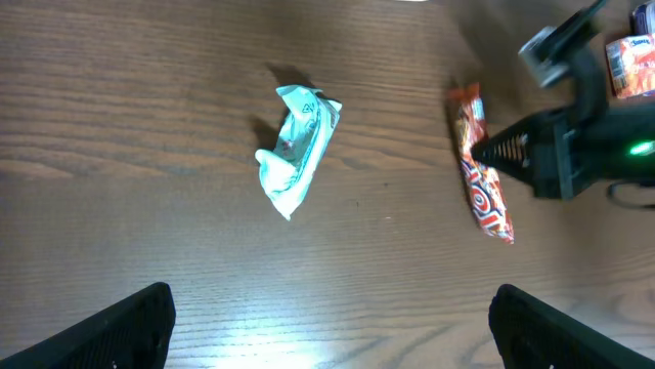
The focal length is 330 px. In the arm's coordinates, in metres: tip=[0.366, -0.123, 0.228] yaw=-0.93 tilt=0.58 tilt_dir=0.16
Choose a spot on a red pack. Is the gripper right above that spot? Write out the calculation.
Red pack: at (483, 180)
Going straight down, the gripper lands at: (257, 231)
Gap right in the picture ~ 0.241 m
Gap up in the picture ~ 0.054 m
Picture right, in the arm's axes = (cos(yaw), sin(yaw)) = (cos(-0.93), sin(-0.93)) = (0.598, -0.802)
Picture up, in the arm's axes = (-sin(yaw), cos(yaw)) = (0.802, 0.598)
Move = gap right * picture right + gap up * picture up = 0.241 * (0.598, -0.802) + 0.054 * (0.802, 0.598) = (0.187, -0.161) m
Target = tip + move = (0.366, -0.123) + (0.187, -0.161) = (0.553, -0.284) m
Length of the move = sqrt(0.187**2 + (-0.161)**2) = 0.247 m
Lined up (within 0.02 m)? 0.247 >= 0.02, so no
